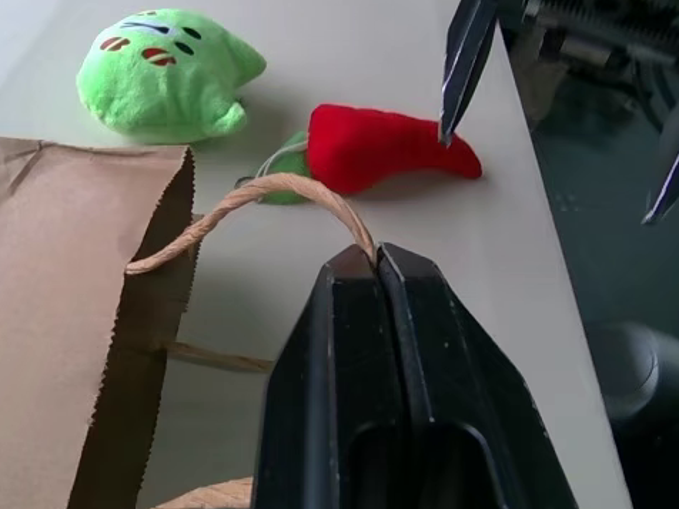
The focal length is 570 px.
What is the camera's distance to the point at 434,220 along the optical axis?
0.944 feet

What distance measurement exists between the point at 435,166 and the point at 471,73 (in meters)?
0.080

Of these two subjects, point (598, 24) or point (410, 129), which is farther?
point (410, 129)

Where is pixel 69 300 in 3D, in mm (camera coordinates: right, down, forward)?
(-60, 10, 123)

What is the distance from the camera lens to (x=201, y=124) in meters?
0.269

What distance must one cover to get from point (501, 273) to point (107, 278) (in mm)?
197

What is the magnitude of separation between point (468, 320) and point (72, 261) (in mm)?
110

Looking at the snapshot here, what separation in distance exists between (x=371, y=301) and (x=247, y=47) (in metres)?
0.245

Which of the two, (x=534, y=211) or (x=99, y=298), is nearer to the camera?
(x=99, y=298)

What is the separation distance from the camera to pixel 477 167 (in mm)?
309

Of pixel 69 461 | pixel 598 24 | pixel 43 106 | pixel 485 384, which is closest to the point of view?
pixel 485 384

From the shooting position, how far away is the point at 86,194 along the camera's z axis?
0.154 meters

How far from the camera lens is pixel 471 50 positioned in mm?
211

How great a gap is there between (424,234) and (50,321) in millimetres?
193

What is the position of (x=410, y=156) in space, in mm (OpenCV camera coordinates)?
(36, -51, 287)

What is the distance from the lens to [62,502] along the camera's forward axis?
10.3 cm

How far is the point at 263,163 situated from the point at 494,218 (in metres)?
0.124

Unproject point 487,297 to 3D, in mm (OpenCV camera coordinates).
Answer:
(70, 20, 269)

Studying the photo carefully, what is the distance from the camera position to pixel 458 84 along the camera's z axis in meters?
0.229

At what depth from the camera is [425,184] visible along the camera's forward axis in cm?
30.0

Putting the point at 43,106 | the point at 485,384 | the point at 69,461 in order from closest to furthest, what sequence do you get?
the point at 485,384 < the point at 69,461 < the point at 43,106

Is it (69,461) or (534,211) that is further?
(534,211)

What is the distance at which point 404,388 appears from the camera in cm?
6.4
